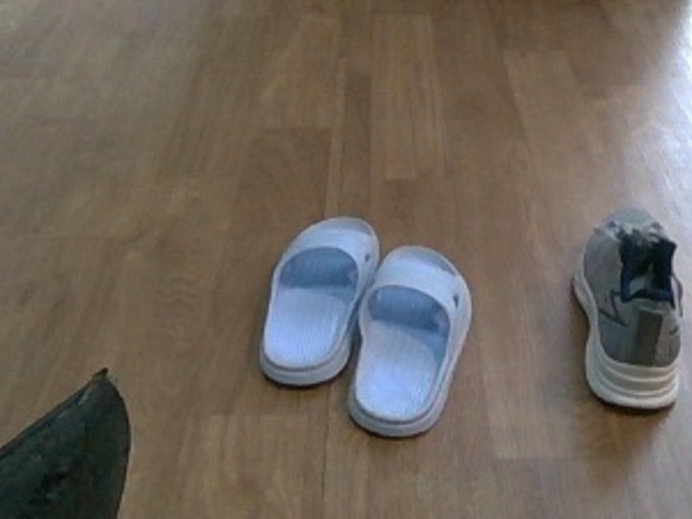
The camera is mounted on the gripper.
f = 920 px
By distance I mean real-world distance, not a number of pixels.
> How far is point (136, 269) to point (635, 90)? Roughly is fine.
roughly 31in
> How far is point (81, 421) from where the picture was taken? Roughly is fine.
I'd estimate 4in.
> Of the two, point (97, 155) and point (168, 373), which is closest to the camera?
Point (168, 373) sits closer.
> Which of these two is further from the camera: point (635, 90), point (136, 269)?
My answer is point (635, 90).
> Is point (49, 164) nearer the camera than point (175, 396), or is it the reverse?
Point (175, 396), it seems.
